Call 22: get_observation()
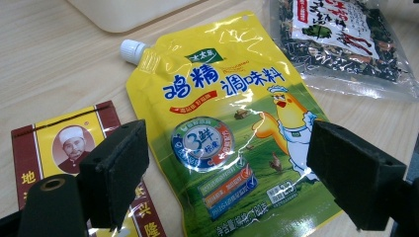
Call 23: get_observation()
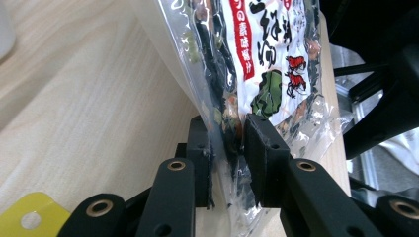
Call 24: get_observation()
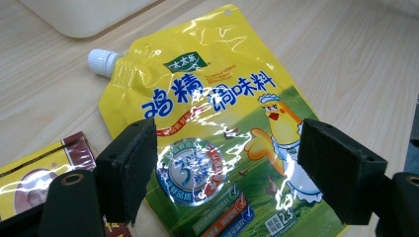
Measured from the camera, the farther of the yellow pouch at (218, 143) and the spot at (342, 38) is the spot at (342, 38).
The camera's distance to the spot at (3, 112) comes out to 15 cm.
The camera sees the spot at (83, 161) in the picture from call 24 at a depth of 12 cm.
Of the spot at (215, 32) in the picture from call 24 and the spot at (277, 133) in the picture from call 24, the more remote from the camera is the spot at (215, 32) in the picture from call 24.
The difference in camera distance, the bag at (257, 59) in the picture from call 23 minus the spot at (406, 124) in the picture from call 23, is -22 cm.
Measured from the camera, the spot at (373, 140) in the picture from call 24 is 18 cm away.
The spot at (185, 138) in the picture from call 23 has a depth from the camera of 15 cm.
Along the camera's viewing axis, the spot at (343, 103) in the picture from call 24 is 20 cm out.
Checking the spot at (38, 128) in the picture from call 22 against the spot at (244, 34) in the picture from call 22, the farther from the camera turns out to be the spot at (244, 34) in the picture from call 22.
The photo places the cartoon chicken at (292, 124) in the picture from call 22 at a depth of 16 cm.
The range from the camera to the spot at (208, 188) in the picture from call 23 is 8 cm.
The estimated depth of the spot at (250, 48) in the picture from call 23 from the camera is 11 cm.
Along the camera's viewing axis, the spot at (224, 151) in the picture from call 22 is 14 cm out.
